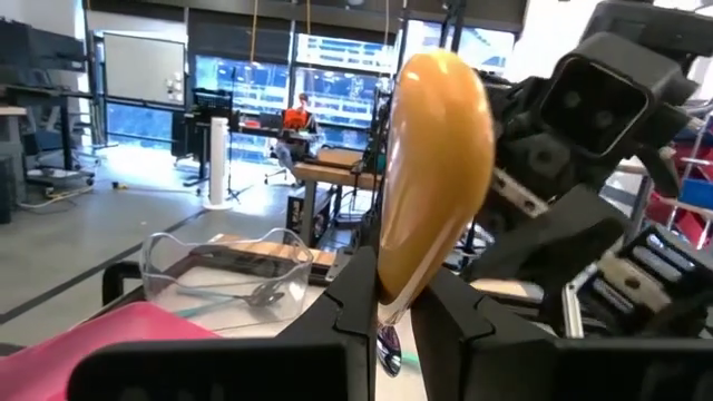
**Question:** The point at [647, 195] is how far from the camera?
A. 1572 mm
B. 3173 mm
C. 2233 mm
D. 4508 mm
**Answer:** B

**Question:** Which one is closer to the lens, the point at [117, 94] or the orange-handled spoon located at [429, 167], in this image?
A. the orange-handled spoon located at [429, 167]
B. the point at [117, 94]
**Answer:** A

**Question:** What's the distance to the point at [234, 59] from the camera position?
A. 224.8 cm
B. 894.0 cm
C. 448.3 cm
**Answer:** C

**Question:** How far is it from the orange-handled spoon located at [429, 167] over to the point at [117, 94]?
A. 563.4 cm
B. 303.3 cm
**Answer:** A

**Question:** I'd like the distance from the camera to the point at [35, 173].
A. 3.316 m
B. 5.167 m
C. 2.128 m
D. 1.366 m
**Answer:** A

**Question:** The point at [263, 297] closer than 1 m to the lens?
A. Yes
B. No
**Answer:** A

